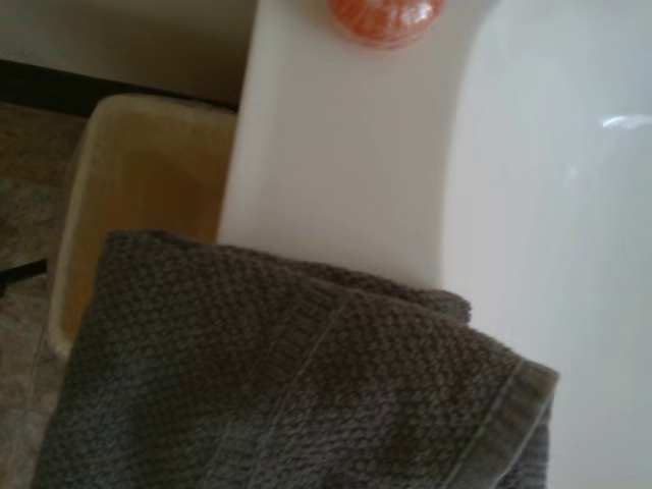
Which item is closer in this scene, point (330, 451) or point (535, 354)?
point (330, 451)

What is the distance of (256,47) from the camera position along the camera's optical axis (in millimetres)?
294

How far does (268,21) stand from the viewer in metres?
0.295

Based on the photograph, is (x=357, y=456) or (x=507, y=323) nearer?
(x=357, y=456)

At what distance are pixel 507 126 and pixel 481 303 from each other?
0.098 meters

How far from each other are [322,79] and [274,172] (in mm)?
51

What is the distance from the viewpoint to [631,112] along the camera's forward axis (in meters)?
0.378

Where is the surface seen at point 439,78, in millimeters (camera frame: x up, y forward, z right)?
(84, 305, 52)

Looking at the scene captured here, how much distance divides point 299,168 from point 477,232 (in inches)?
4.20

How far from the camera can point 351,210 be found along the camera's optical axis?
29.1cm

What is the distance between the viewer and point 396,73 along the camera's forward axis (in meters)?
0.300

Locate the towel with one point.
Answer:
[286, 387]

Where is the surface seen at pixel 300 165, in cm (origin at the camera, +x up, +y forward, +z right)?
(3.9, 29.0, -1.6)

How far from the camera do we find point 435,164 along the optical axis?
0.303m

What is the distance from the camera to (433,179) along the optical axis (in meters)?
0.303

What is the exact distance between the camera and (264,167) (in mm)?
288

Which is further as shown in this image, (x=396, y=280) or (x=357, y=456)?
(x=396, y=280)
